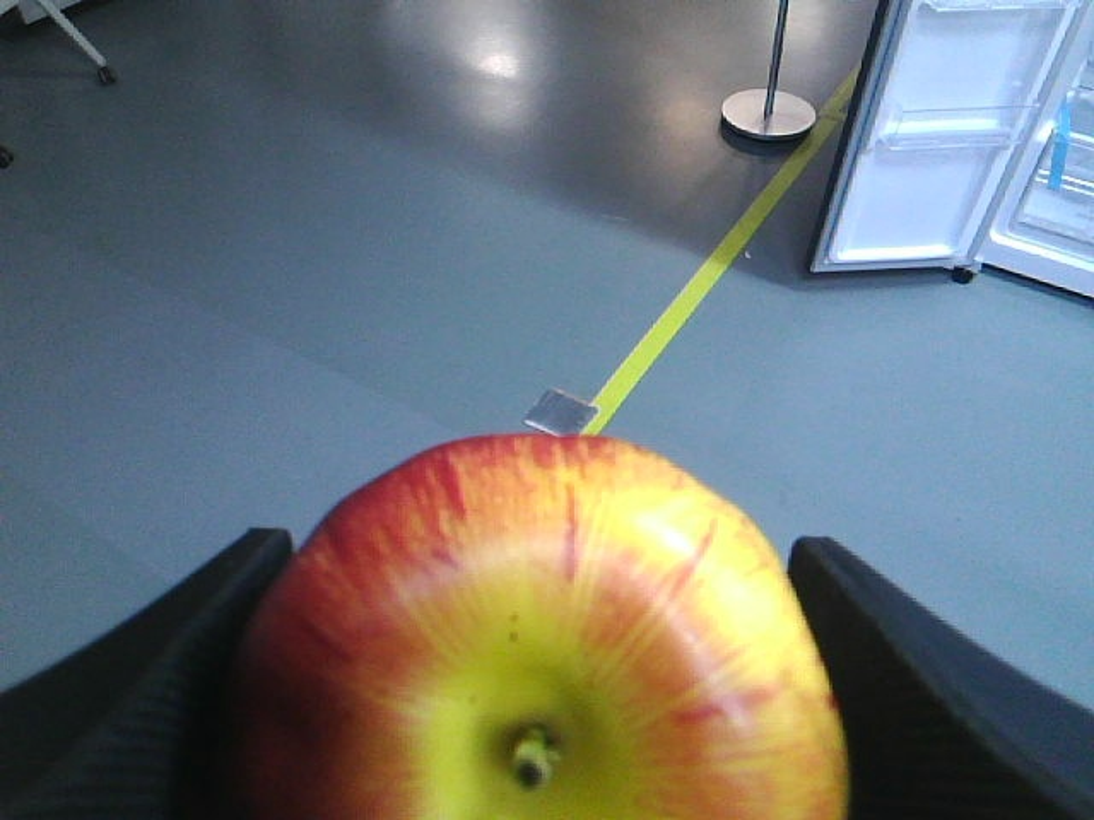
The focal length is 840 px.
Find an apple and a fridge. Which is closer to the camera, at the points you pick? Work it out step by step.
Apple: at (534, 624), depth ≈ 8.9 cm
Fridge: at (963, 171), depth ≈ 177.7 cm
Comparison: 8.9 < 177.7
Closer to the camera: apple
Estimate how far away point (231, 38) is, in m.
2.97
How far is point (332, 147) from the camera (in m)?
2.45
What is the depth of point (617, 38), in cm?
295.6
